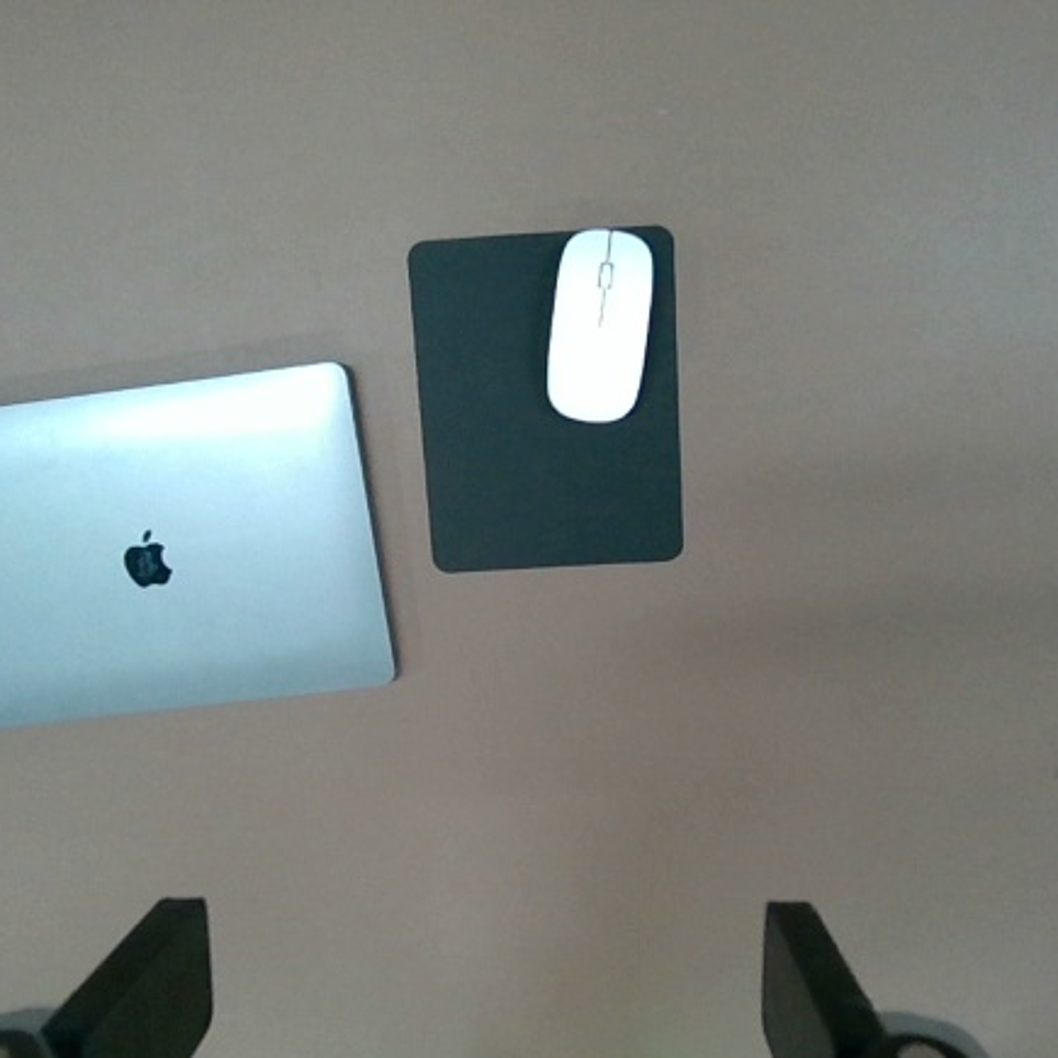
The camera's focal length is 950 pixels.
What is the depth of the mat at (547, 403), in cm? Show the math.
Real span ≈ 20.6 cm
Endpoints: (540, 233), (554, 564)
Span in pixels = √((554 - 540)² + (564 - 233)²) = 331 px
Distance from the camera = focal length × real span / span in pixels = 950 × 20.6 / 331 = 59.1 cm
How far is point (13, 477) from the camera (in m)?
0.609
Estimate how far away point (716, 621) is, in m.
0.629
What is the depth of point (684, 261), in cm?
58.0
